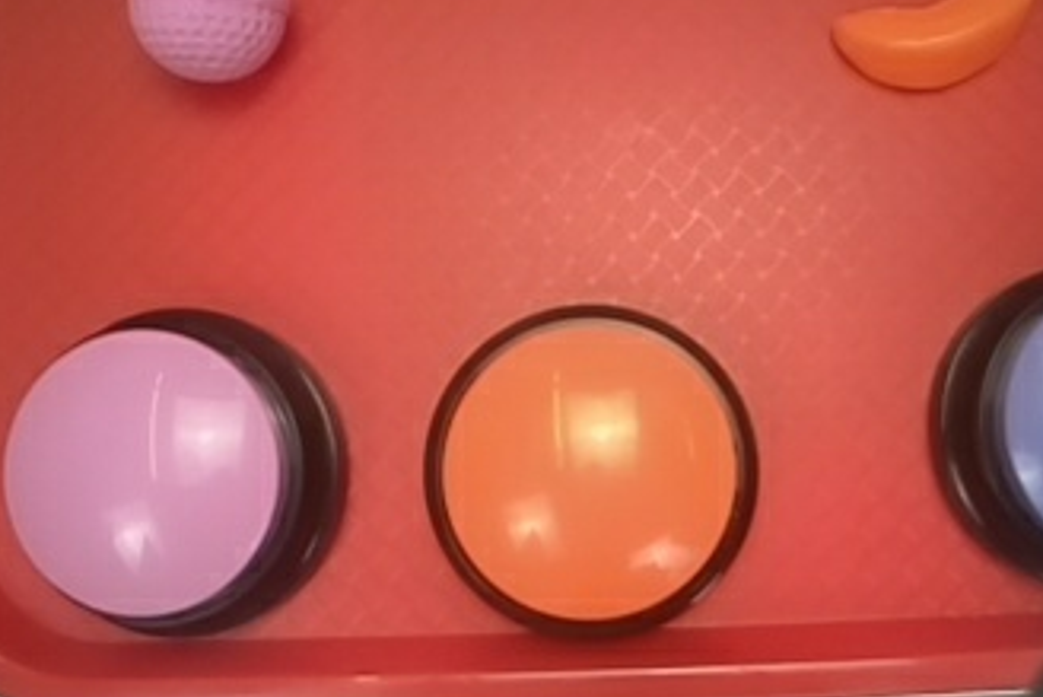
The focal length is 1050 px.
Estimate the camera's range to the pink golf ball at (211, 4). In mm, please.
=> In this image, the depth of the pink golf ball at (211, 4) is roughly 270 millimeters.
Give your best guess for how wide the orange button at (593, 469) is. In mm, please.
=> Side to side, the width of the orange button at (593, 469) is about 82 millimeters.
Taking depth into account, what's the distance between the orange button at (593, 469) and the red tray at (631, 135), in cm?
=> Between the orange button at (593, 469) and the red tray at (631, 135), the distance is 10.6 centimeters.
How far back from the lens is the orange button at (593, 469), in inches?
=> The distance from the camera to the orange button at (593, 469) is 10.1 inches.
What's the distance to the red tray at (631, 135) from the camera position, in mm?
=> The red tray at (631, 135) appears at a camera distance of 302 millimeters.
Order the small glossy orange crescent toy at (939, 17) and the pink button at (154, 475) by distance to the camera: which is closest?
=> Of the small glossy orange crescent toy at (939, 17) and the pink button at (154, 475), the lower depth value goes to the pink button.
